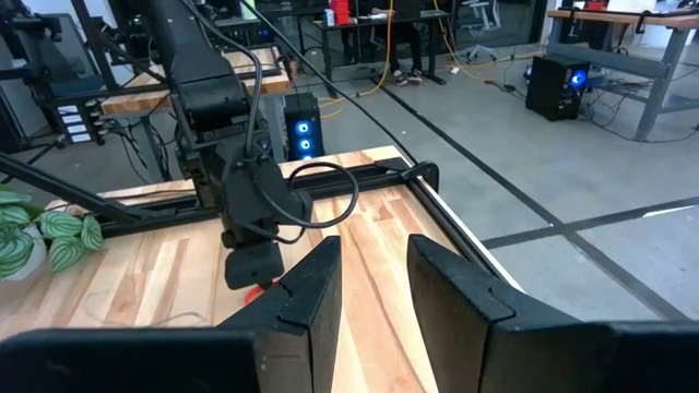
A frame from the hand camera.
Question: Does the point at (426,147) or the point at (548,165) sit farther from the camera?
Answer: point at (426,147)

Question: Of the point at (111,325) and the point at (501,40), is the latter farther from the camera?
Answer: yes

Question: Estimate depth: the point at (451,87). Use cm. Roughly is fine.
Answer: 428

Question: The point at (532,171) is how far from the camera in cm? Roughly is fine.
Answer: 241

Question: Give me the range from the camera to the point at (661,221). Use cm. Roughly is fine.
Answer: 187

Question: Distance, the point at (111,325) to the point at (501,40) in cm? Roughly is fine.
Answer: 599

Question: Give me the direct distance from the point at (532,171) to the point at (451,87). Use cm. Roughly is fine.
Answer: 218

